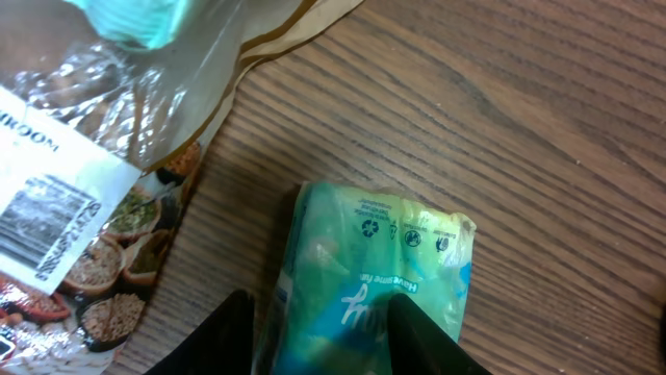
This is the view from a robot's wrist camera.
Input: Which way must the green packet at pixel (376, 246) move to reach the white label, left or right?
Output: left
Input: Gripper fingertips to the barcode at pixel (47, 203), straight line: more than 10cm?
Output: no
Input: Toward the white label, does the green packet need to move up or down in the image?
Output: up
